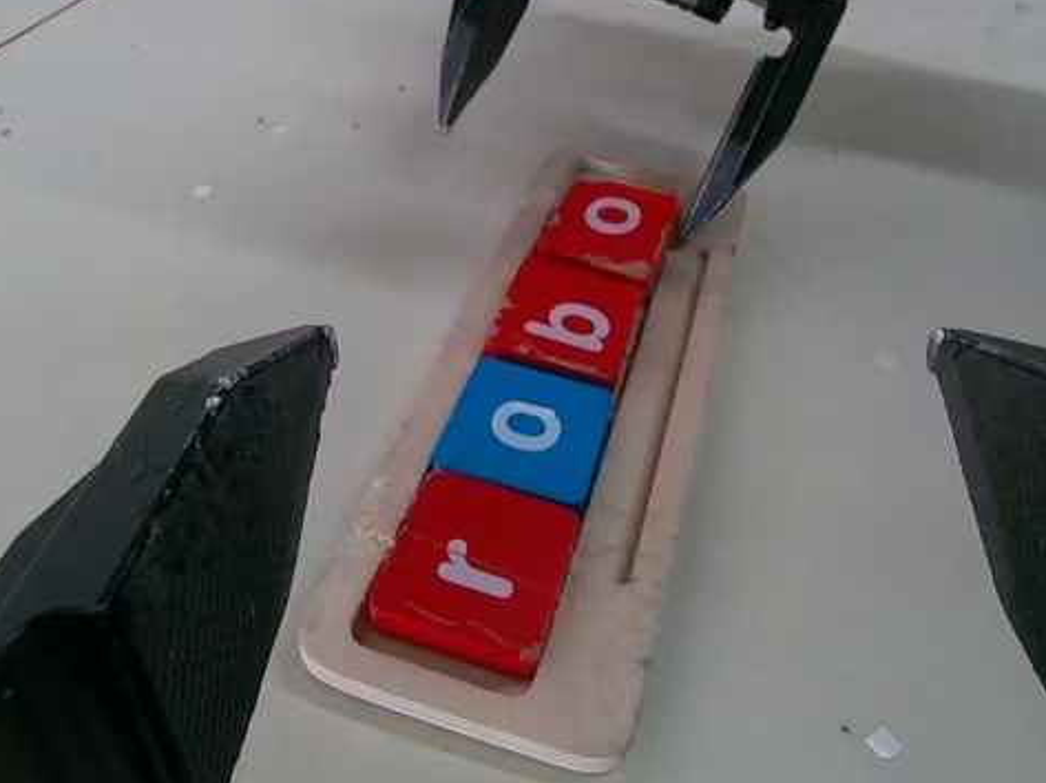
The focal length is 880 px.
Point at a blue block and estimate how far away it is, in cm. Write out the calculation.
Pixel: (527, 430)
Endpoints: (454, 409), (601, 451)
Apparent size = √((601 - 454)² + (451 - 409)²) = 153 px
Physical size ≈ 3.1 cm
Depth = focal length × physical size / apparent size = 880 × 3.1 / 153 = 17.8 cm
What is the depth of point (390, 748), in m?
0.14
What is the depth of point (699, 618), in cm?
16.0
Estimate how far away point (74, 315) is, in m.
0.19
